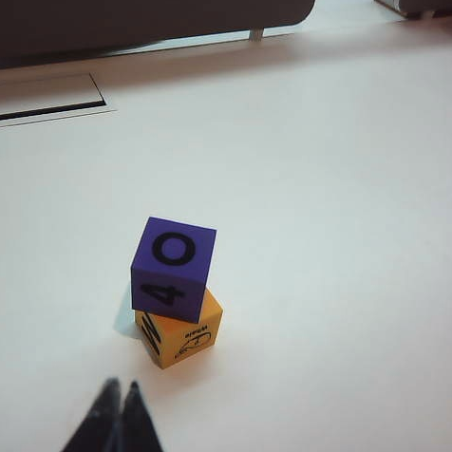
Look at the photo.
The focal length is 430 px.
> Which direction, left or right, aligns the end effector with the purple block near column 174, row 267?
Right
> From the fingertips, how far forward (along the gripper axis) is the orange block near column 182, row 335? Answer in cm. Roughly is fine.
Approximately 18 cm
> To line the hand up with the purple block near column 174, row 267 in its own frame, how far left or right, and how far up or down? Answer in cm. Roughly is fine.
Right by 1 cm; down by 8 cm
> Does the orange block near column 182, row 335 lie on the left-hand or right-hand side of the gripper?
Right
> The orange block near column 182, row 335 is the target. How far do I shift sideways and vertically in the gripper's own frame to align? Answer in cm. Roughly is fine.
Right by 2 cm; down by 15 cm
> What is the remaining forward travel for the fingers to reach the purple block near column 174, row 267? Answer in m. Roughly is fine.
Approximately 0.17 m
